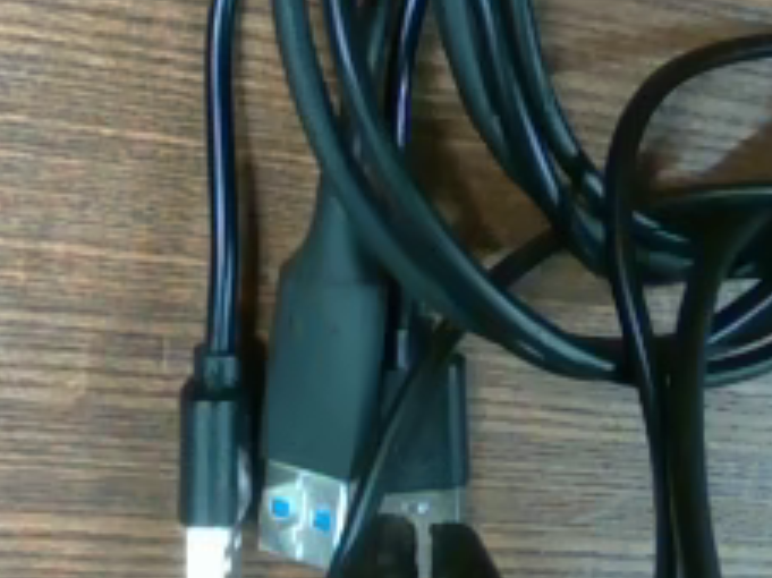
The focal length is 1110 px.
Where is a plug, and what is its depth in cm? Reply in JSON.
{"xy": [331, 304], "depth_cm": 13.3}
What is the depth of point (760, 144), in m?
0.159
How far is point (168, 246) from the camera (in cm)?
13.9
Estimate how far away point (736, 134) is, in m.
0.157
